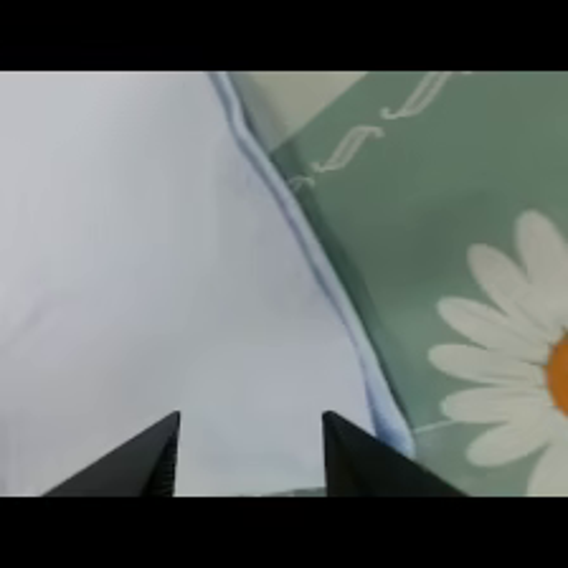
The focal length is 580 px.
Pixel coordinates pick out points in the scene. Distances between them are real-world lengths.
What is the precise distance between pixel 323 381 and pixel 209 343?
2.84 inches

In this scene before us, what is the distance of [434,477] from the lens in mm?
143

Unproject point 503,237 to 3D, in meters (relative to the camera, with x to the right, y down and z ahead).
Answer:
(0.087, -0.027, 0.198)

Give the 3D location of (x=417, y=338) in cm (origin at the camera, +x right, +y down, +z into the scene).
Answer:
(6.8, 0.9, 23.1)

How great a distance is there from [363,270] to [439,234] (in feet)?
0.119

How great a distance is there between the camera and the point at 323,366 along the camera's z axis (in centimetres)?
26.6

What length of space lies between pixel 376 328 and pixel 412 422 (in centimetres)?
4.2

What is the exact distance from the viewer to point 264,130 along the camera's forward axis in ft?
0.823

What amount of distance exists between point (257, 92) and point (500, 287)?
0.428 feet

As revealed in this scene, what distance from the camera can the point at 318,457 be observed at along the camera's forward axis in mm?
284

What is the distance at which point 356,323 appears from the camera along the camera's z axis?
24.7 centimetres

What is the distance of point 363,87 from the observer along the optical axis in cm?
21.6

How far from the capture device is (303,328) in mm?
268

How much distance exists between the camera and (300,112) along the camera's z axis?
24.1cm

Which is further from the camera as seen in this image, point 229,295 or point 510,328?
point 229,295

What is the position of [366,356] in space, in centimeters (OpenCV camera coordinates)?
(5.1, 1.7, 24.9)

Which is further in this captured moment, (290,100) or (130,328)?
(130,328)

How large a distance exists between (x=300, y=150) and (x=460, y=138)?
67 millimetres

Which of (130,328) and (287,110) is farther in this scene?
(130,328)

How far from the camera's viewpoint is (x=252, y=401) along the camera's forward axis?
29.9 cm

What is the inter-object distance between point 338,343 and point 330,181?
7.1cm
